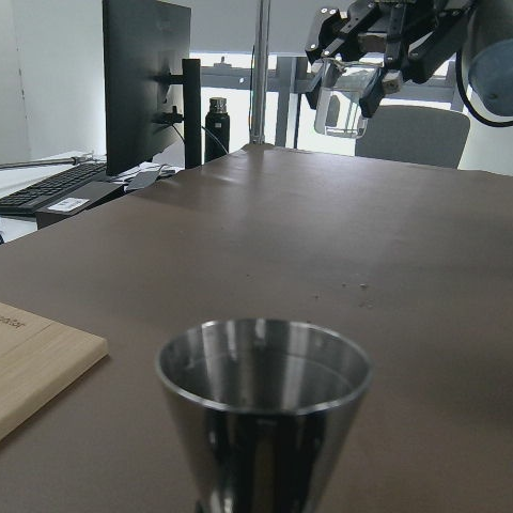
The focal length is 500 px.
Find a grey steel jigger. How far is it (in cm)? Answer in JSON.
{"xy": [263, 392], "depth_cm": 13.0}
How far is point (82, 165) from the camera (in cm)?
143.9
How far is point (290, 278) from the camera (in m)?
0.629
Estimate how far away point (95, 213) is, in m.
0.844
